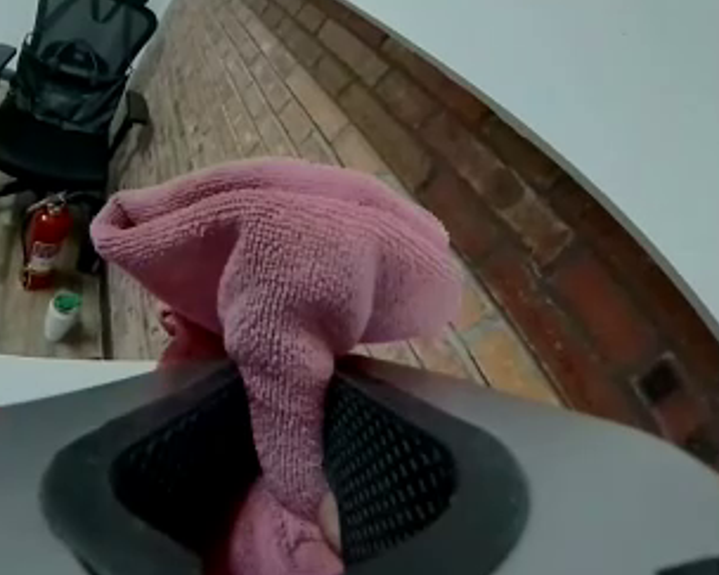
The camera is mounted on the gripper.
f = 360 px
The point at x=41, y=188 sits 0.942 m from the camera.
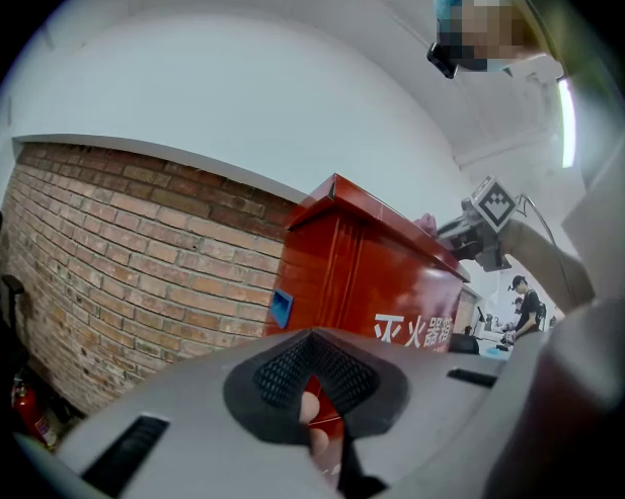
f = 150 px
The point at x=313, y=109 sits 0.472 m from the camera.
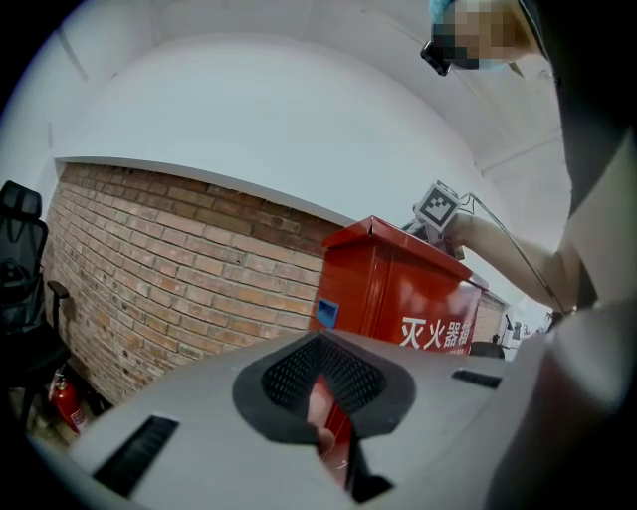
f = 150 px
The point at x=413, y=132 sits 0.708 m from the camera.
